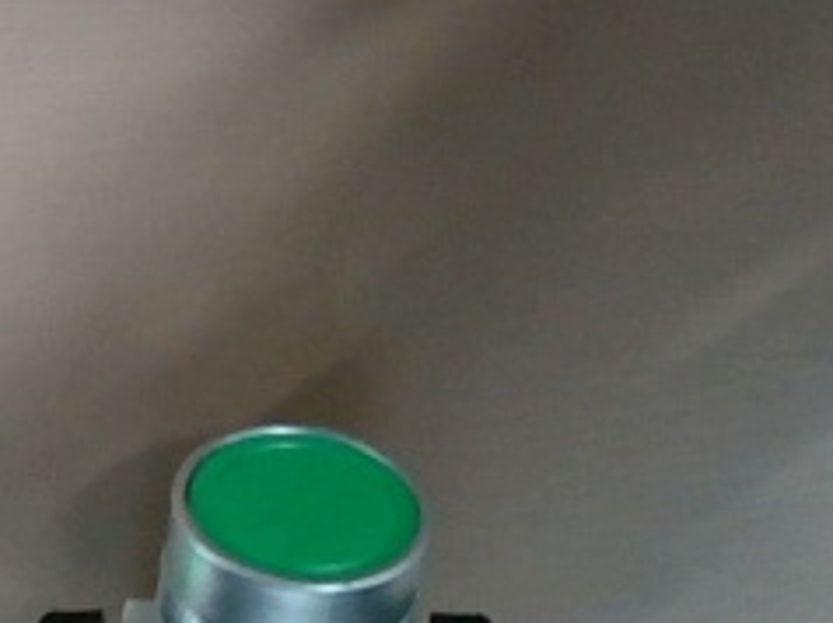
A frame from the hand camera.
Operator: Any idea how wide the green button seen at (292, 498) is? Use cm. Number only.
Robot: 2.3
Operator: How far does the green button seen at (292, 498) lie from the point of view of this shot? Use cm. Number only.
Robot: 13.6
